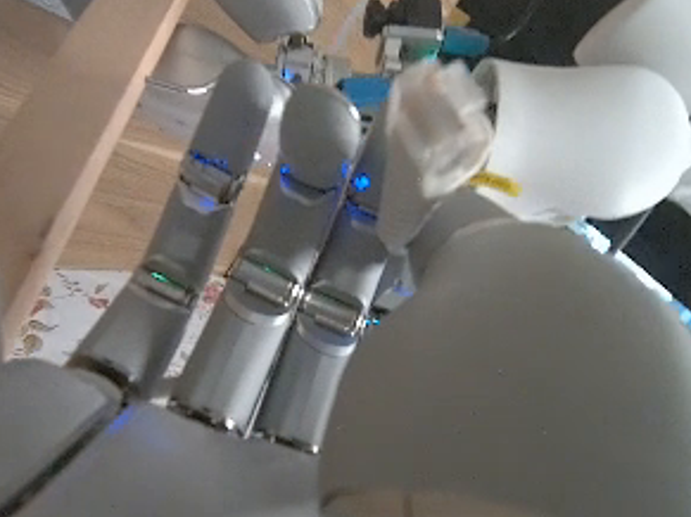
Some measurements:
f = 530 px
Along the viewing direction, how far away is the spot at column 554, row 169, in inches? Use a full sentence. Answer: The z-distance from the camera to the spot at column 554, row 169 is 10.9 inches.
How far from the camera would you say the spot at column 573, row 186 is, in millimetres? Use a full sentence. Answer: The distance between the lens and the spot at column 573, row 186 is 280 millimetres.
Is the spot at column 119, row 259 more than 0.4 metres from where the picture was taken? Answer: Yes
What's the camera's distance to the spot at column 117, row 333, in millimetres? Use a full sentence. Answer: In camera coordinates, the spot at column 117, row 333 has a depth of 97 millimetres.
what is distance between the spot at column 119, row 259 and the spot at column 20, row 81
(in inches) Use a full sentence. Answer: The distance of the spot at column 119, row 259 from the spot at column 20, row 81 is about 10.6 inches.
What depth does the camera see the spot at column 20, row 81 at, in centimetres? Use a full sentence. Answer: Measured from the camera, the spot at column 20, row 81 is 47.2 centimetres away.
